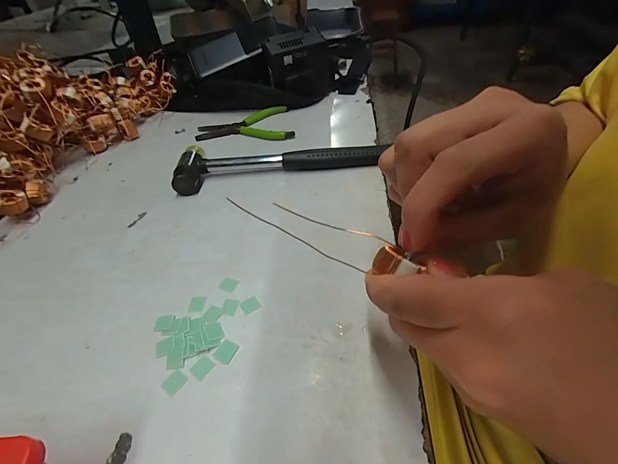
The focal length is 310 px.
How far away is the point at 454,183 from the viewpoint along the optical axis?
126 millimetres

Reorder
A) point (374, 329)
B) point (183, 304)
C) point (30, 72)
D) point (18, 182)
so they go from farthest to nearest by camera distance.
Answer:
point (30, 72) → point (18, 182) → point (183, 304) → point (374, 329)

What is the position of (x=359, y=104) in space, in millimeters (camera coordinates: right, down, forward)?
(68, -172, 424)

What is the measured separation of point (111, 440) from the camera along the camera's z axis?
15.7 cm

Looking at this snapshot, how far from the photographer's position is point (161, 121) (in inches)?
17.14

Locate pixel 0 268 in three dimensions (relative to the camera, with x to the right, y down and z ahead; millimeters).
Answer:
(-245, 29, 249)

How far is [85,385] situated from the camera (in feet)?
0.588

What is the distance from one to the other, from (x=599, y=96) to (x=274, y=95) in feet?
1.071

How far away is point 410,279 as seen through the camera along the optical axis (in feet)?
0.419

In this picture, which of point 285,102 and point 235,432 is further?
point 285,102

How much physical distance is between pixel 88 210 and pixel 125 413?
0.674 ft

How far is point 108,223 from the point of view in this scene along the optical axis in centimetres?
28.2

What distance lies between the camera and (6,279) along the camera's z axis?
24.2 centimetres

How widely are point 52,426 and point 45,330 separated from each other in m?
0.069

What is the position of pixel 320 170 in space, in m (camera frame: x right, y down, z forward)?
(0.011, -0.061, 0.312)

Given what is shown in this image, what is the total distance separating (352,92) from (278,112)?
117mm

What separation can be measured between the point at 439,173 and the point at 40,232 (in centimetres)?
32.5

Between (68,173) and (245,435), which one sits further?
(68,173)

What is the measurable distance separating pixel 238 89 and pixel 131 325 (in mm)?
319

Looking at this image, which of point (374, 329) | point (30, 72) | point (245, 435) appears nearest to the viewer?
point (245, 435)

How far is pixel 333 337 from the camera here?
189mm

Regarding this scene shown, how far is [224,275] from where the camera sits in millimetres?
228

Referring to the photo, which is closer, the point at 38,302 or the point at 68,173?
the point at 38,302
